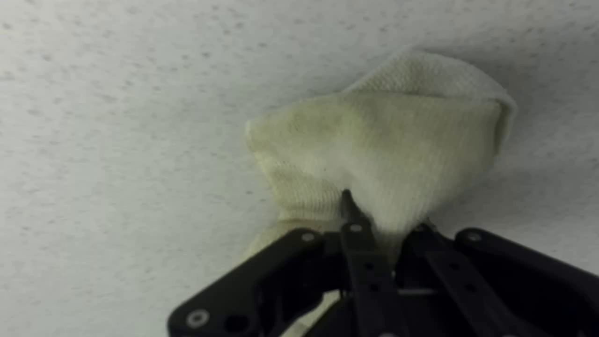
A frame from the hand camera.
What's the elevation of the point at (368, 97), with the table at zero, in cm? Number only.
3
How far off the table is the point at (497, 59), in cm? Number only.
0
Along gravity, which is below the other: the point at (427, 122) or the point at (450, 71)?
point at (450, 71)
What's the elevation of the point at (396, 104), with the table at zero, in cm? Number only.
3
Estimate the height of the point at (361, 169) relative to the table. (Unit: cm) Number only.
5
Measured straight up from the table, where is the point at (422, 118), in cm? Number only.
4
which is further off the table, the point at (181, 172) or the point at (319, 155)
point at (319, 155)
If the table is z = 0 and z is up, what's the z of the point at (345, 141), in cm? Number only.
4
